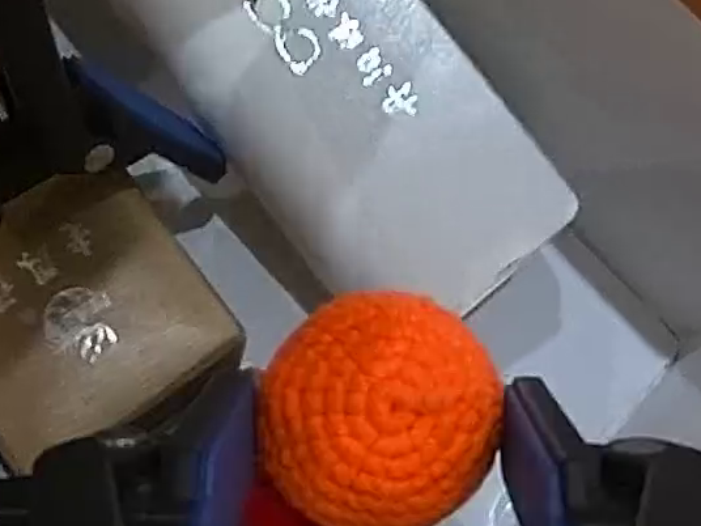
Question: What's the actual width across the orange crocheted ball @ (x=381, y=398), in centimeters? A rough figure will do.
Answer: I'd put it at 3 cm.

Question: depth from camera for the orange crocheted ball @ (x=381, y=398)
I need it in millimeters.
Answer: 125 mm or so.

